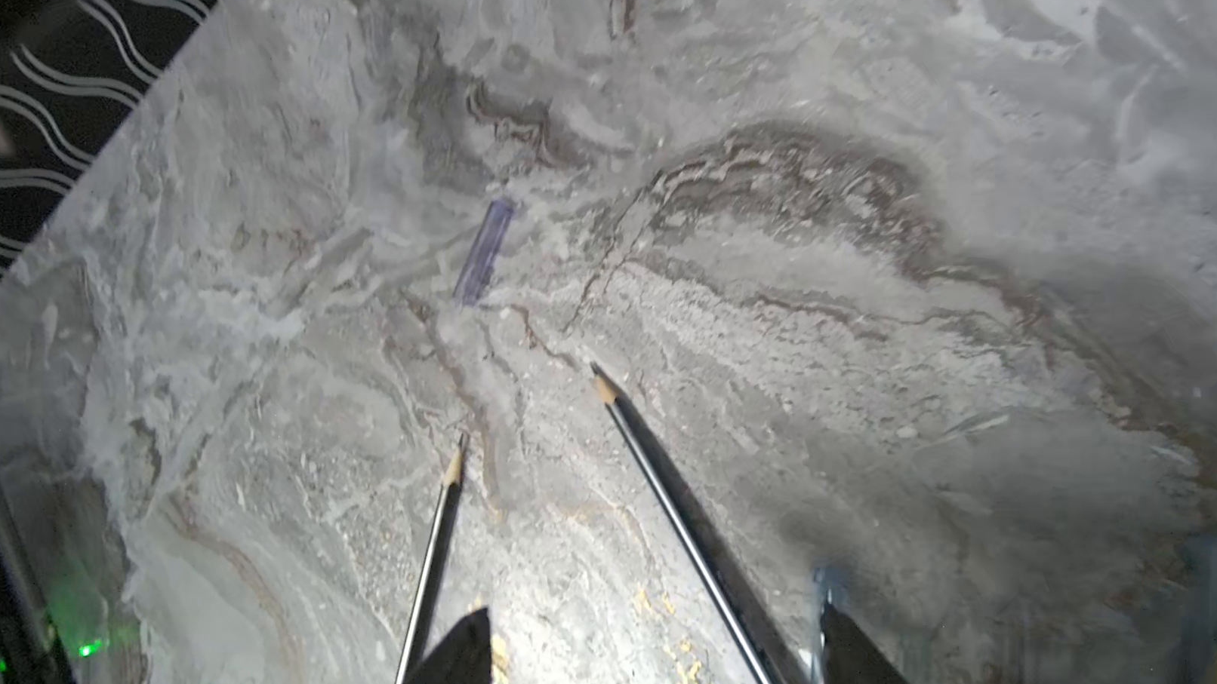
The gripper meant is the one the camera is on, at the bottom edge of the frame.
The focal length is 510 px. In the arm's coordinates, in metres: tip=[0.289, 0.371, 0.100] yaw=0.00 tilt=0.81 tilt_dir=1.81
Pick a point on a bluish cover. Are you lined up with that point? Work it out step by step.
Bluish cover: at (488, 249)
Going straight down, the gripper lands at: (716, 603)
Gap right in the image ≈ -0.104 m
Gap up in the image ≈ 0.137 m
Image right, in the arm's axes = (cos(yaw), sin(yaw)) = (cos(0.00), sin(0.00)) = (1.000, 0.000)
Image up, in the arm's axes = (-sin(yaw), cos(yaw)) = (0.000, 1.000)
Move = gap right * image right + gap up * image up = -0.104 * (1.000, 0.000) + 0.137 * (0.000, 1.000) = (-0.104, 0.137) m
Goal = tip + move = (0.289, 0.371) + (-0.104, 0.137) = (0.185, 0.508) m
Length of the move = sqrt((-0.104)^2 + 0.137^2) = 0.172 m
Lined up (within 0.02 m)? 0.172 >= 0.02, so no
